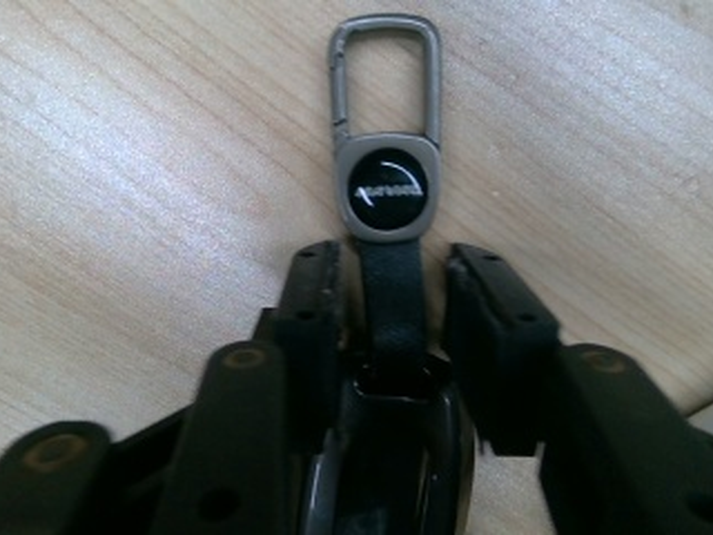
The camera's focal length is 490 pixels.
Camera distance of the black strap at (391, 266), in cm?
I'd say 9 cm.
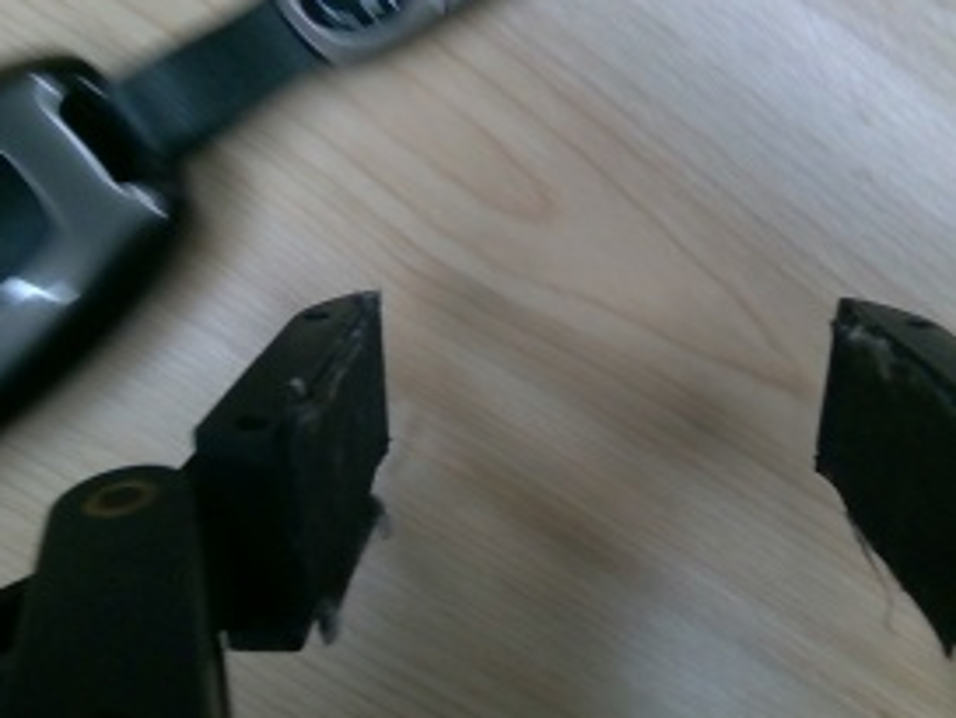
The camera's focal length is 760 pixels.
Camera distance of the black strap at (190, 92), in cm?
I'd say 10 cm.
